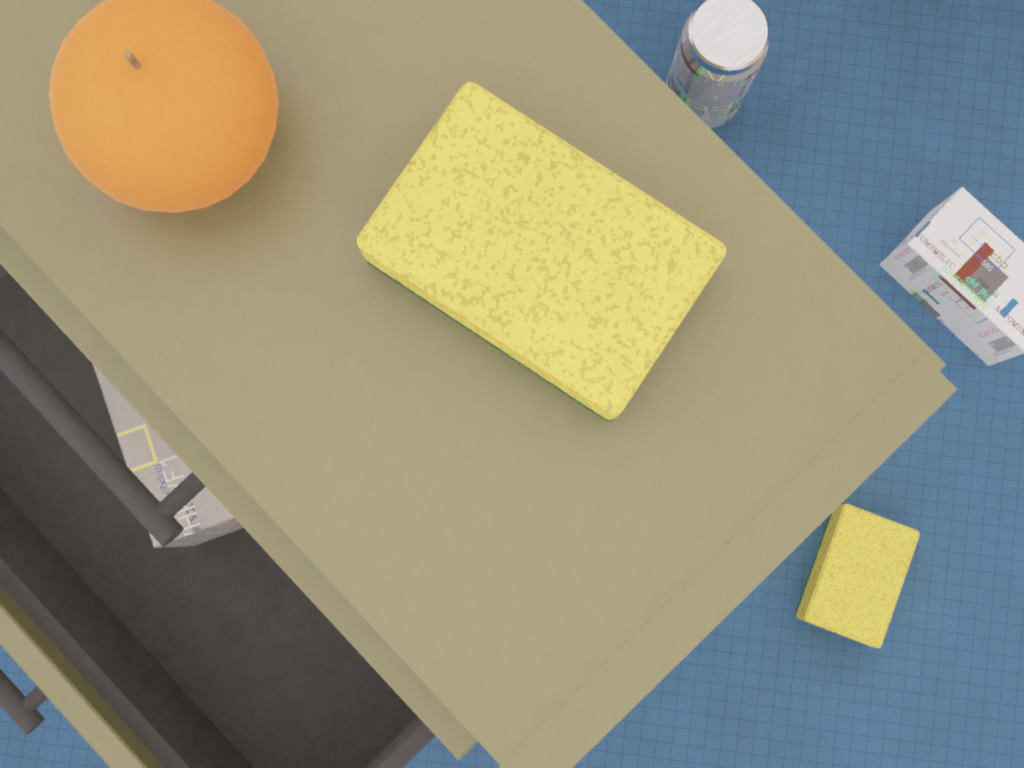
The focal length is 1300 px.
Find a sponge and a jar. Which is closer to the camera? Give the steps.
Sponge: pixel (540, 251), depth ≈ 42.5 cm
Jar: pixel (719, 57), depth ≈ 96.8 cm
Depths: 42.5 < 96.8
Answer: sponge
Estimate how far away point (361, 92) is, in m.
0.461
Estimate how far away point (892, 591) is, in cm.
102.3
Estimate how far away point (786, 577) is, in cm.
106.3
